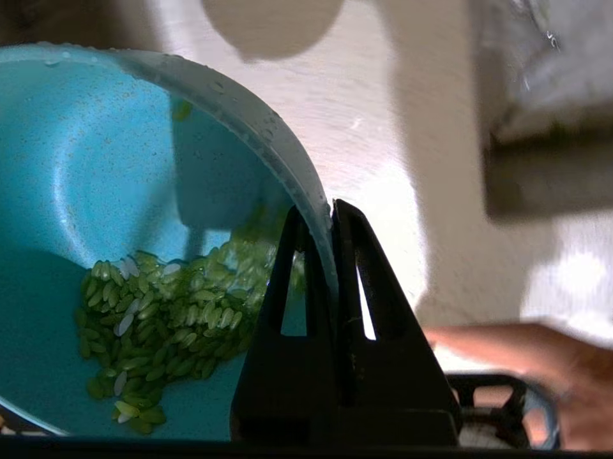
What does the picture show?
A black gripper is holding the rim of a container that has small pieces inside, above a pale surface.

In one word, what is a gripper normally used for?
Grasping

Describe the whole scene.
A blue bowl with wet, green, grain-like pieces and a few whitish ones fills the left side, with black gripper jaws at its rim. A blurry hand is at the lower right, near a black handle-like part. Behind them is a pale surface with shadows and a shiny, greyish area at the upper right.

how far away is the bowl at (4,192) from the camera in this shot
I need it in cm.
14.2 cm.

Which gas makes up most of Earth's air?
Nitrogen

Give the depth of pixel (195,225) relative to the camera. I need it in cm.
Approximately 16.6 cm.

